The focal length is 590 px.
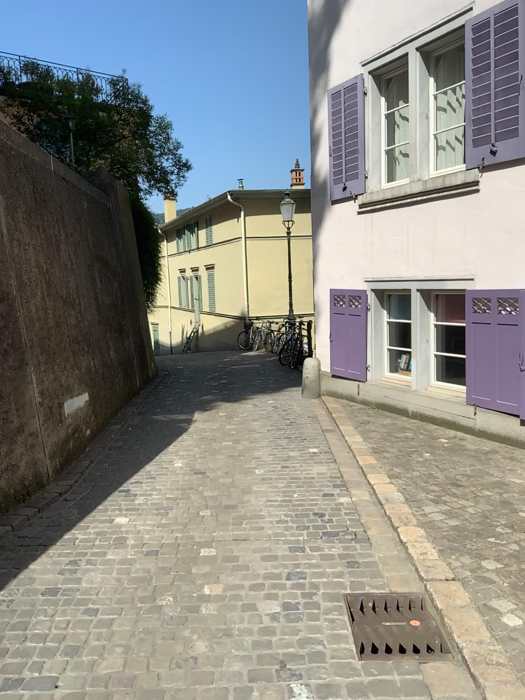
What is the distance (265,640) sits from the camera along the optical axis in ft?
7.87

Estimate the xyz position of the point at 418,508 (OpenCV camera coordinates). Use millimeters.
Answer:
(982, 1019, 3715)

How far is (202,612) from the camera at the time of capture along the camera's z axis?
2.62m

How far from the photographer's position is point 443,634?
2391 millimetres

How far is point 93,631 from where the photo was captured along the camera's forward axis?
8.18ft

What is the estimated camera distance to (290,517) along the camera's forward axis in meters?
3.77

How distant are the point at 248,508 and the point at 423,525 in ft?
3.78

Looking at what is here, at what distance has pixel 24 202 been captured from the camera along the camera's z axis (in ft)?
15.8

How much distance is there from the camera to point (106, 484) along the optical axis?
457 cm

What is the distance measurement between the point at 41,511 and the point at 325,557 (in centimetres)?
201

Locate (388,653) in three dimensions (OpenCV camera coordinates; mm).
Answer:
(491, 1204, 2307)

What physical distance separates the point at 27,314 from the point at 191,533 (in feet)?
7.10

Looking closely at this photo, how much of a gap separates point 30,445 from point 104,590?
1.69m

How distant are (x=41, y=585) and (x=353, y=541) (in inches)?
66.5

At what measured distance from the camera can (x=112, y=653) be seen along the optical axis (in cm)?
233

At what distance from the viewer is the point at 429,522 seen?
350 centimetres

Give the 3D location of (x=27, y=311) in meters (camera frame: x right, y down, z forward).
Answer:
(-1.81, -0.28, 4.49)
